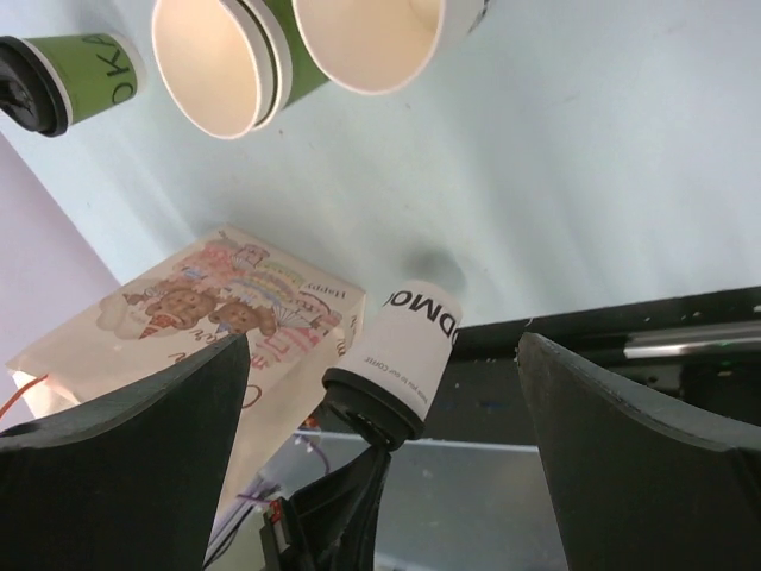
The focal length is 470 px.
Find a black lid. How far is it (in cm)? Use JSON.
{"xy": [376, 415], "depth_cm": 33.4}
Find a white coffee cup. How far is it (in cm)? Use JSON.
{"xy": [371, 44], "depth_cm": 26.9}
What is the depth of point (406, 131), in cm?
37.8
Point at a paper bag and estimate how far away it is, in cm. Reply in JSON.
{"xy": [228, 284], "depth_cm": 48.4}
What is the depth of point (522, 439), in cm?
50.8
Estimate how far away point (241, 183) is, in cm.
51.8
